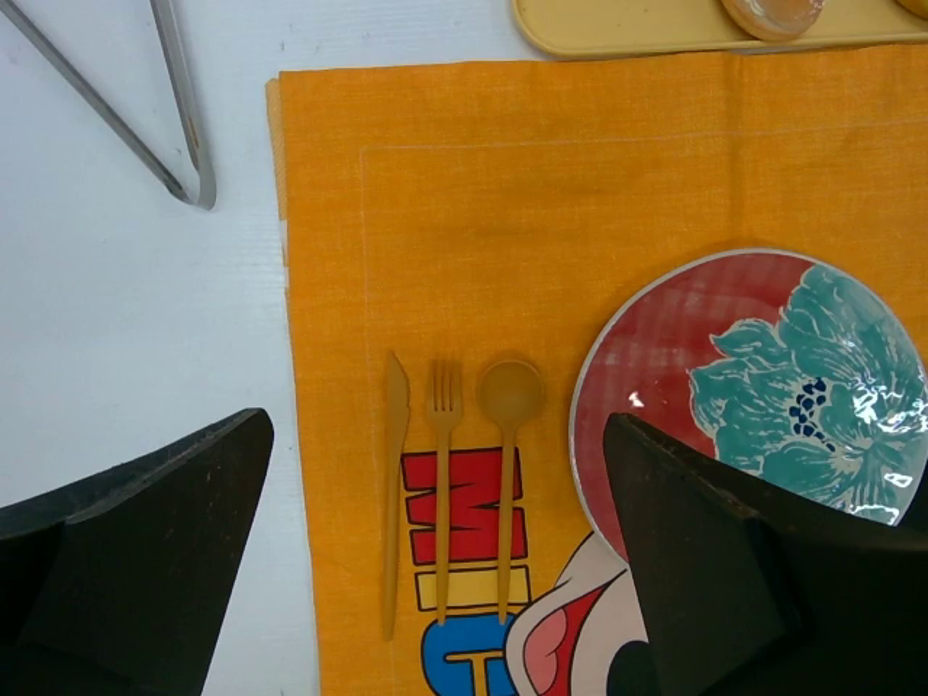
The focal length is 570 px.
In this photo, the way the yellow tray located at (566, 28) must go, left or right, to reach the plate located at (761, 355) is right.
Sliding the yellow tray located at (566, 28) over to the plate located at (761, 355) would move it in the image in this vertical direction: down.
